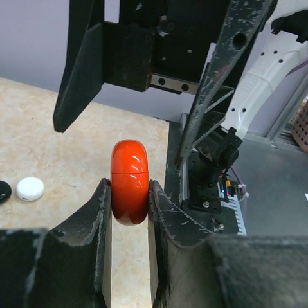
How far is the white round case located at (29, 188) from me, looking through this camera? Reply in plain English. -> 44.6 cm or so.
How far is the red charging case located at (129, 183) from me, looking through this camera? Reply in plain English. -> 12.2 cm or so.
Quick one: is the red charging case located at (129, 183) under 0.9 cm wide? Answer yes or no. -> no
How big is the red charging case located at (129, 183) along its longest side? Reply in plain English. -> Somewhere around 4.4 cm.
